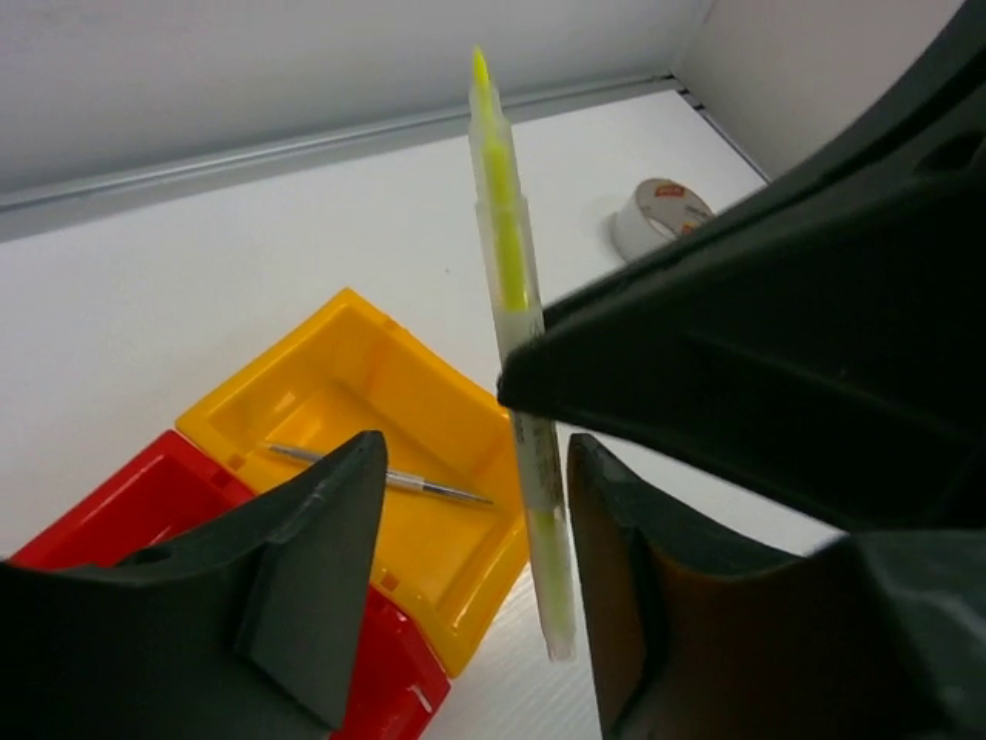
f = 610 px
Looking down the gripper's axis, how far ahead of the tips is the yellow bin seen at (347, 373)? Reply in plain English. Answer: 16 cm ahead.
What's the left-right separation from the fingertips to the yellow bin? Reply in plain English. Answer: Maybe 9 cm left.
